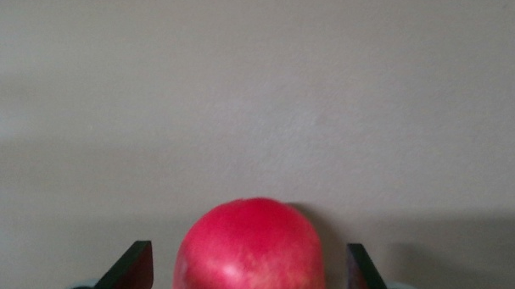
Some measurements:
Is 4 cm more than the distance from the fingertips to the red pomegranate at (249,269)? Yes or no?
Yes
